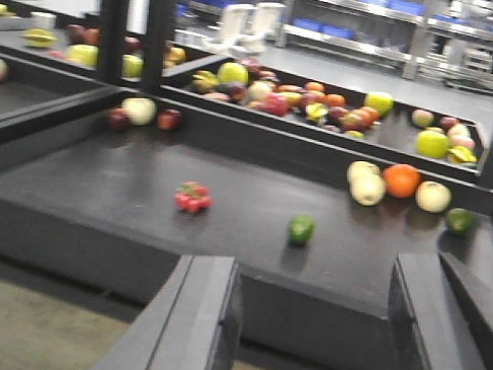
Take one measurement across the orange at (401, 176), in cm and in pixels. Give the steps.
True size ≈ 9.1 cm
Edges: (397, 163), (407, 196)
Size in the image = sqrt((407 - 397)^2 + (196 - 163)^2) = 34 px
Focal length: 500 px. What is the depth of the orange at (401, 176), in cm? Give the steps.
Distance = focal length * true size / size in the image = 500 * 9.1 / 34 = 133.8 cm
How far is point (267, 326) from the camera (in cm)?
77.0
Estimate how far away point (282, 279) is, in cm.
76.0
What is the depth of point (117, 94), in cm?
145.1
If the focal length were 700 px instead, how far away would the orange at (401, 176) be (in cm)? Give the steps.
Distance = focal length * true size / size in the image = 700 * 9.1 / 34 = 187.4 cm
